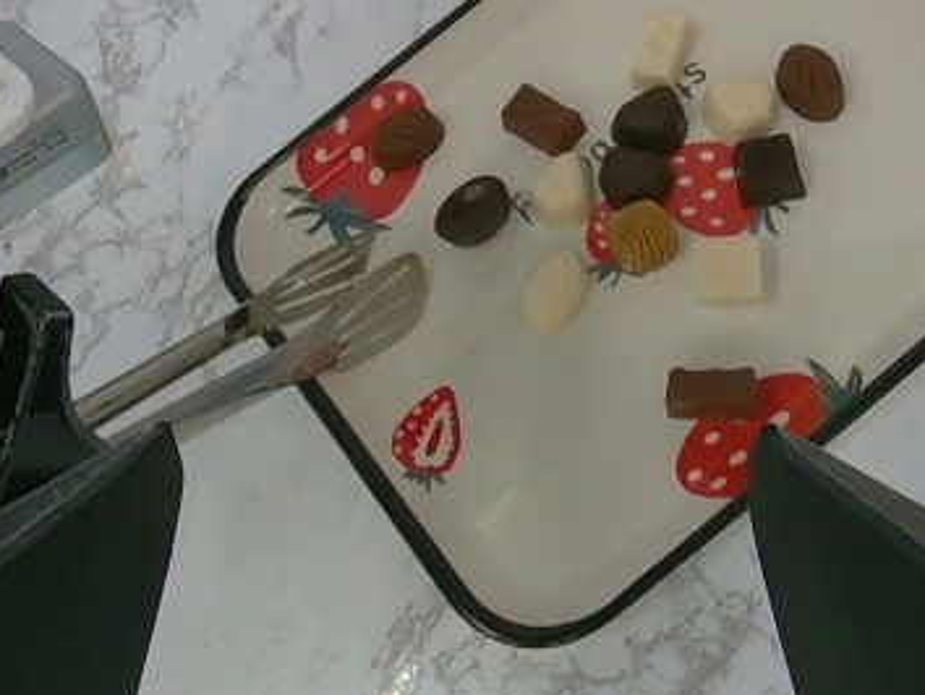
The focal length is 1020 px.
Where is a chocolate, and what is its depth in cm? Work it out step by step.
Location: (536, 118)
Endpoints: (510, 103), (575, 141)
Size in the image = sqrt((575 - 510)^2 + (141 - 103)^2) = 75 px
Actual size ≈ 3.5 cm
Depth = focal length * actual size / size in the image = 1020 * 3.5 / 75 = 47.6 cm
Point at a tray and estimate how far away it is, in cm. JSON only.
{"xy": [523, 458], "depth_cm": 42.3}
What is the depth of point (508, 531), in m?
0.41
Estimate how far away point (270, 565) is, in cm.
43.8
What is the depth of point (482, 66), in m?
0.50
